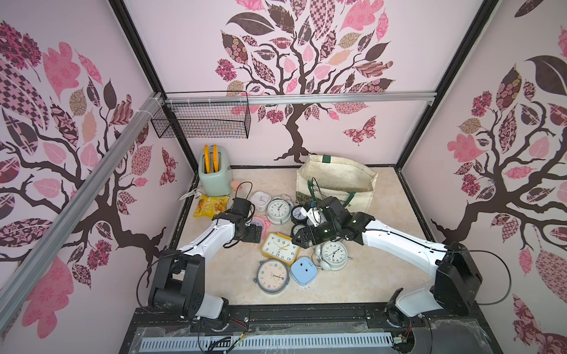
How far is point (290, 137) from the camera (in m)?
1.138
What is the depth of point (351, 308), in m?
0.786
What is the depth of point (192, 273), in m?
0.434
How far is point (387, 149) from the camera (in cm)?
122.8
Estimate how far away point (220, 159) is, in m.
1.056
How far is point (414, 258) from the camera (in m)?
0.482
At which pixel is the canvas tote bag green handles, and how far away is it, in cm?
(321, 177), 104.0 cm
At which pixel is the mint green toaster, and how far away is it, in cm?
(219, 184), 101.9 cm
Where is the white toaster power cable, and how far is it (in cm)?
(190, 193), 107.7 cm
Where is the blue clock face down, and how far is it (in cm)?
(304, 270), 82.9 cm
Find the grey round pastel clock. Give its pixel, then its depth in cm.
(273, 276), 81.8 cm
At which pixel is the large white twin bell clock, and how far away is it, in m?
(332, 254), 0.863 m
